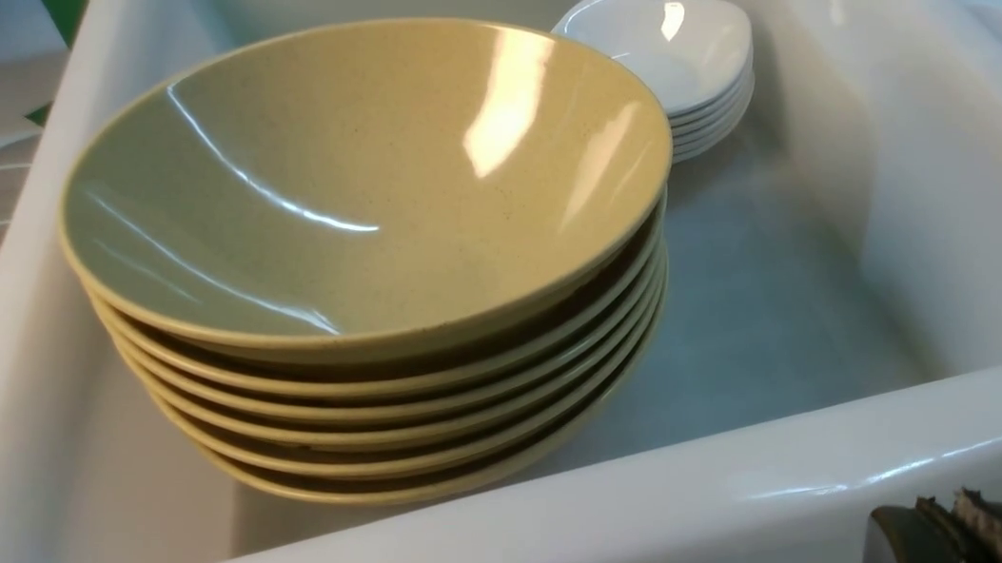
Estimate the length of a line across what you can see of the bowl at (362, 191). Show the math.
Actual span ≈ 21.7 cm
Opposite edges: (60, 225), (670, 160)
Span in pixels = √((670 - 60)² + (225 - 160)²) = 613 px
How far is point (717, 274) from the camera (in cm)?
46.9
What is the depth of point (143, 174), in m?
0.35
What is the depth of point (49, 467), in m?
0.29
